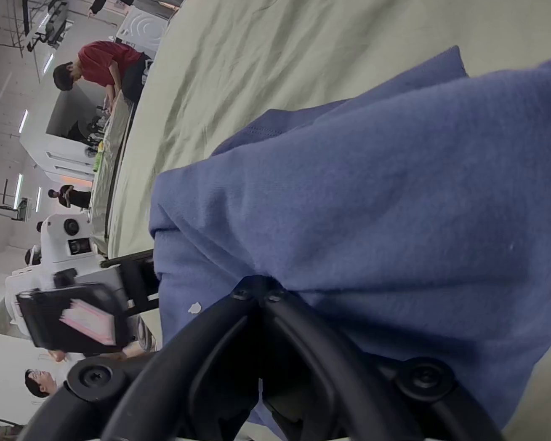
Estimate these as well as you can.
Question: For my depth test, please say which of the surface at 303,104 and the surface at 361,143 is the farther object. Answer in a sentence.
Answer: Between the surface at 303,104 and the surface at 361,143, the one lying at greater depth is the surface at 303,104.

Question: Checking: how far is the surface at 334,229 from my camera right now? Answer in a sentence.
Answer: The depth of the surface at 334,229 is 8.8 cm.

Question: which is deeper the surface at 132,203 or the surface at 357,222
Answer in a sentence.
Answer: For the surface at 132,203 versus the surface at 357,222, the deeper object is the surface at 132,203.

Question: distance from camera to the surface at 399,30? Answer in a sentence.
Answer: In this image, the depth of the surface at 399,30 is roughly 8.3 cm.

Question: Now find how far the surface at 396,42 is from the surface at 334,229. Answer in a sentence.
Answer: The vector from the surface at 334,229 to the surface at 396,42 has a length of 9.6 cm.

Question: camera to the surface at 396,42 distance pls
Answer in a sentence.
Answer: The distance from the camera to the surface at 396,42 comes out to 8.5 cm.

